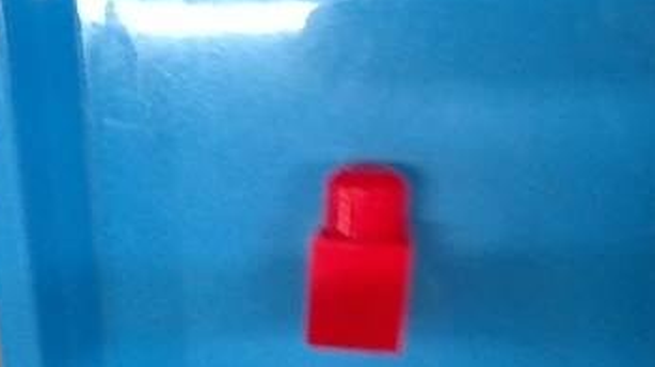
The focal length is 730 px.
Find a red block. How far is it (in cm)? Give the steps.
Position in the image: (362, 251)
Edge pixels: (354, 350), (367, 166)
Apparent span = √((367 - 354)² + (350 - 166)²) = 184 px
Real span ≈ 6.0 cm
Distance = focal length × real span / apparent span = 730 × 6.0 / 184 = 23.8 cm
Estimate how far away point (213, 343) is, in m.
0.27
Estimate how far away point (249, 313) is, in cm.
26.6
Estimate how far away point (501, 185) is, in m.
0.25
